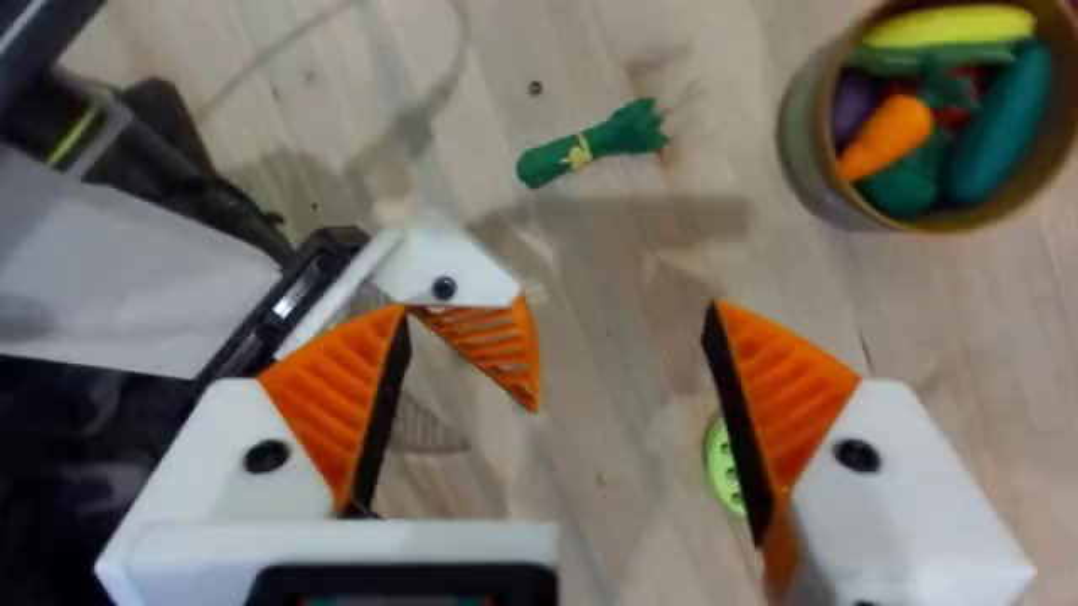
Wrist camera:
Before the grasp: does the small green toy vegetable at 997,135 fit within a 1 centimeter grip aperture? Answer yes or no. No.
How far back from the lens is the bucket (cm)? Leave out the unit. 35.8
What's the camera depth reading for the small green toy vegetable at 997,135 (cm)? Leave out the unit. 33.7
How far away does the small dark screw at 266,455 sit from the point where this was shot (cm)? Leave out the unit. 12.6
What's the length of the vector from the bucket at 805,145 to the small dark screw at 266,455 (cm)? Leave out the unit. 33.3
